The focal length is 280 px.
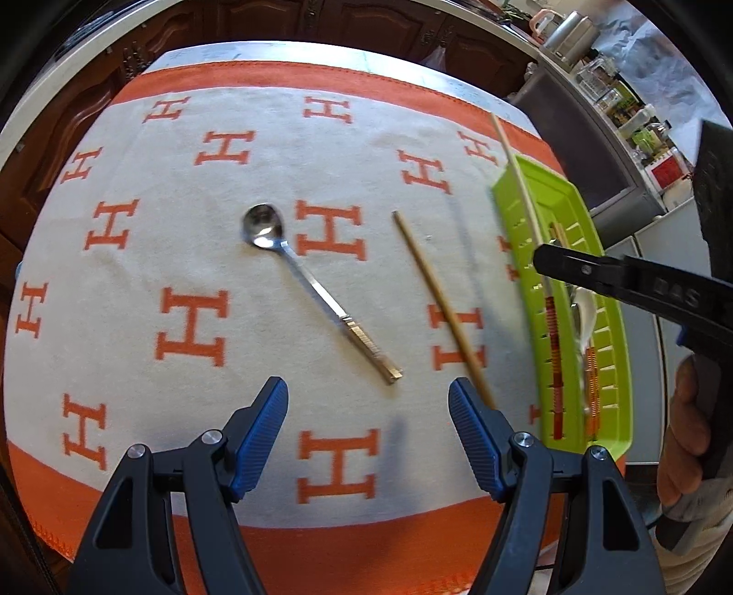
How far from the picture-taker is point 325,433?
14.8cm

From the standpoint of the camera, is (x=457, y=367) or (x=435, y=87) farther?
(x=435, y=87)

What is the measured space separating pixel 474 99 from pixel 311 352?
453mm

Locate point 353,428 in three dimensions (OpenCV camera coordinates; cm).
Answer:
(-0.6, 6.8, 15.3)

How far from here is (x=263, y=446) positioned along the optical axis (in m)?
0.085

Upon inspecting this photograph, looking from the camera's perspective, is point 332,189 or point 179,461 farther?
point 332,189

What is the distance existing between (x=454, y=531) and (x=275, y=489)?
0.128 metres

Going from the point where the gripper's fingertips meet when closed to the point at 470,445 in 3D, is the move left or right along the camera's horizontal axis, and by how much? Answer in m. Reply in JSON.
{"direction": "right", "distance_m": 0.038}

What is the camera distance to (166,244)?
151 mm

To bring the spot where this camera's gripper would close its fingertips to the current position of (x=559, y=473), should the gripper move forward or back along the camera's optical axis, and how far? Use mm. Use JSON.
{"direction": "back", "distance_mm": 72}

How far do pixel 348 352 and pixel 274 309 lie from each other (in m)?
0.051

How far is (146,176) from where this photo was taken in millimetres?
157

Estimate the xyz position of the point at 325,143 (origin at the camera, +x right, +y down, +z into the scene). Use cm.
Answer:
(-3.3, -14.3, 20.9)

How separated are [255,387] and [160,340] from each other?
0.067m

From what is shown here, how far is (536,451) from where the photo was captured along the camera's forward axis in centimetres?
6.6

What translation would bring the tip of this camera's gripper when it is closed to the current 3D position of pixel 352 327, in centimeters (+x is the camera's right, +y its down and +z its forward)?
(-0.7, -2.5, 3.6)

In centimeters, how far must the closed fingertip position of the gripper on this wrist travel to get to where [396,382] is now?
4.3

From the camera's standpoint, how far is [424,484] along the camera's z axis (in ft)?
0.502

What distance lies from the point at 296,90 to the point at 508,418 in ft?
1.197

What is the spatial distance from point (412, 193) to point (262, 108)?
16.7 cm

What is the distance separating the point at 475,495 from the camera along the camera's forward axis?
158 millimetres

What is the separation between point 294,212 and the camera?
18.2 centimetres

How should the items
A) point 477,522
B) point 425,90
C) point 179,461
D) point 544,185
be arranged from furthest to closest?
point 425,90 > point 544,185 > point 477,522 > point 179,461

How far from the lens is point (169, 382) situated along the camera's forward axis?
0.131 m

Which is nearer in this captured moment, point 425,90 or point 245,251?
point 245,251

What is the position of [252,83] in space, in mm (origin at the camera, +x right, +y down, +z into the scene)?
(-122, -247, 214)

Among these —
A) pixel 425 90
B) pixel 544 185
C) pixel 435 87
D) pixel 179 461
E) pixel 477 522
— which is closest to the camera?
pixel 179 461
